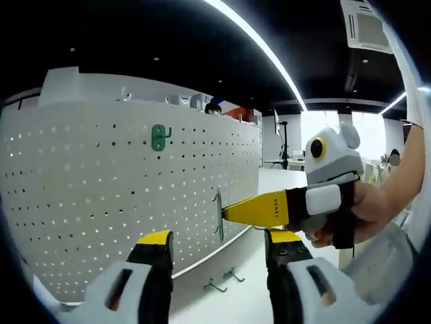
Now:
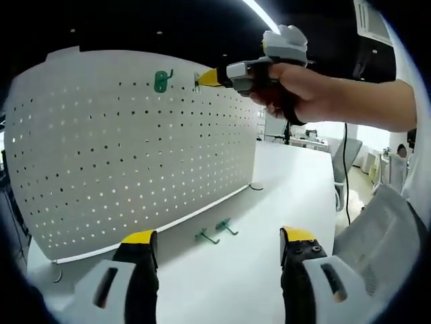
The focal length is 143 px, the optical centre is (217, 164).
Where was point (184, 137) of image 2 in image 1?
[188, 195]
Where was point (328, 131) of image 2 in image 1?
hidden
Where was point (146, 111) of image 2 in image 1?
[145, 174]
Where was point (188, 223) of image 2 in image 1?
[194, 272]
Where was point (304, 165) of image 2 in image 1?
hidden
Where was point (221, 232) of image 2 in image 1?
[228, 280]
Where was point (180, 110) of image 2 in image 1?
[182, 167]
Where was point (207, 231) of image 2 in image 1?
[214, 281]
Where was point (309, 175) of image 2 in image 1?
hidden
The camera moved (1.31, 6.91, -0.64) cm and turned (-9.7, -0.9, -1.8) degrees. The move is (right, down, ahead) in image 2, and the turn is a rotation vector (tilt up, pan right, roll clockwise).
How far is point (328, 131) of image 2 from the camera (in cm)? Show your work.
Same point in image 1: hidden, so can't triangulate
Depth ≈ 393.0 cm
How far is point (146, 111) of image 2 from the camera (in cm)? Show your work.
Same point in image 1: (145, 174)
Lens distortion: too large to triangulate
Depth ≈ 21.7 cm
